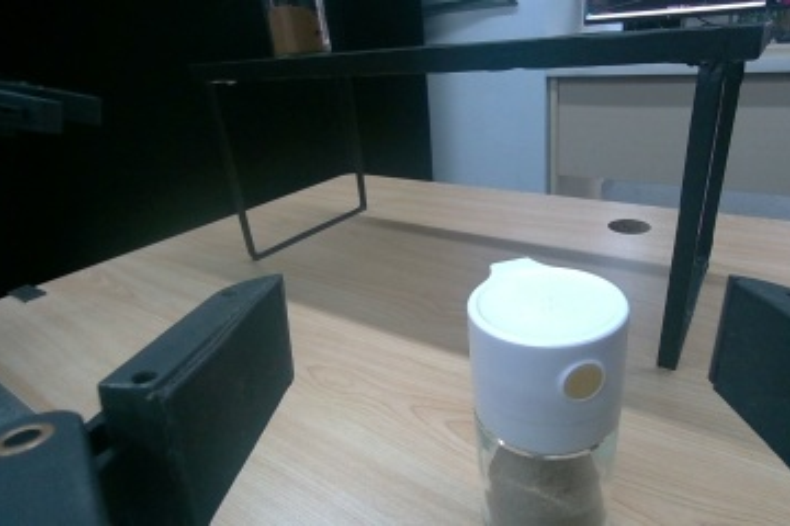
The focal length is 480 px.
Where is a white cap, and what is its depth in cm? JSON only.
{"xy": [549, 384], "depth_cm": 19.4}
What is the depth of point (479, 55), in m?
0.365
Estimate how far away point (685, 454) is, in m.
0.317
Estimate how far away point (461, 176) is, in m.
2.335
